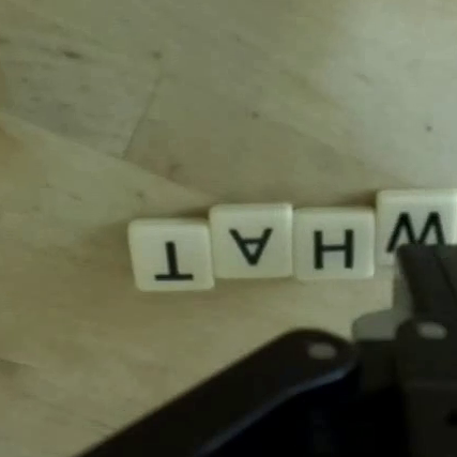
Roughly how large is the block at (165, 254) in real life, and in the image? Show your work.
Real size ≈ 1.8 cm
Opposite edges: (131, 256), (210, 253)
Apparent size = √((210 − 131)² + (256 − 253)²) = 79 px
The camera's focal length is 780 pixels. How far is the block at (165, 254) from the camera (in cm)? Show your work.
Depth = focal length × real size ÷ apparent size = 780 × 1.8 ÷ 79 = 17.8 cm
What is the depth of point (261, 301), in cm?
19.4
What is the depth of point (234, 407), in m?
0.105
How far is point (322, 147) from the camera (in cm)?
17.0
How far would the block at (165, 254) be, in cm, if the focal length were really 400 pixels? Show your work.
Depth = focal length × real size ÷ apparent size = 400 × 1.8 ÷ 79 = 9.1 cm
